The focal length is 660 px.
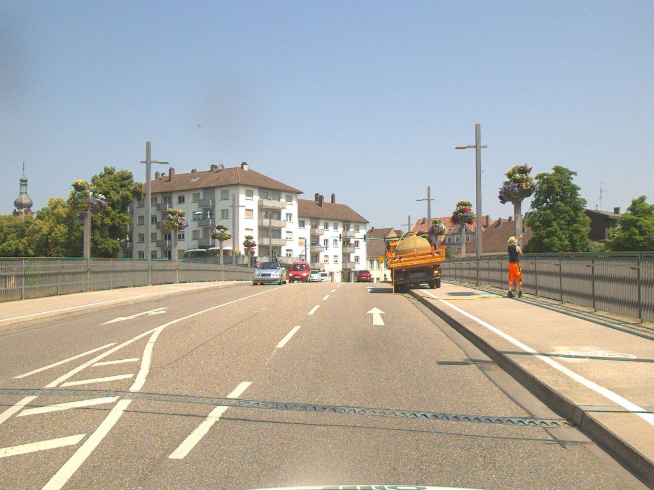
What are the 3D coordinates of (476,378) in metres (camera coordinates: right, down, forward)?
(1.88, 1.60, 8.27)

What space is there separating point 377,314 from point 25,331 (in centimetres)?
836

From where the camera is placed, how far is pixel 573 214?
71791 millimetres

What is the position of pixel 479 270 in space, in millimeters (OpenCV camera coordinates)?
(6833, 1067, 29405)

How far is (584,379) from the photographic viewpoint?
7256 millimetres

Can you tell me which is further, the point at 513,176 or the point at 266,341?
the point at 513,176

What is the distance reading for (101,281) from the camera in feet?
90.3

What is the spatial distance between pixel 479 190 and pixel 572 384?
23.3 meters

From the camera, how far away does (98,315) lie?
18.0 meters

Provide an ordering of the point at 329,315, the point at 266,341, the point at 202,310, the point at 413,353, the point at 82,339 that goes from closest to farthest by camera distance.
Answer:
1. the point at 413,353
2. the point at 266,341
3. the point at 82,339
4. the point at 329,315
5. the point at 202,310

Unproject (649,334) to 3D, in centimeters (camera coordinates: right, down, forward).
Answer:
(536, 141, 1087)

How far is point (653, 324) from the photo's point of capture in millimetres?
12087

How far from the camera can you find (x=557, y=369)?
26.0ft

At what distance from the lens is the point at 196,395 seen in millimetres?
7197

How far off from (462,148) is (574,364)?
2238 cm

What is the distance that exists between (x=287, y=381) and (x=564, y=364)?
11.4ft

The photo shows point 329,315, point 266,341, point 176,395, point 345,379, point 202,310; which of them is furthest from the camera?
point 202,310

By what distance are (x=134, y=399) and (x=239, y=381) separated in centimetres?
140

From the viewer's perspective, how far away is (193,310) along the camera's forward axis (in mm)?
18931

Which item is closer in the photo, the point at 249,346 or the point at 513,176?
the point at 249,346

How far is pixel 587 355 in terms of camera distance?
8983 millimetres

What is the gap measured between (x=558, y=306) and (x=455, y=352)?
7.52 m

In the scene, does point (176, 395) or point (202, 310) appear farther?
point (202, 310)
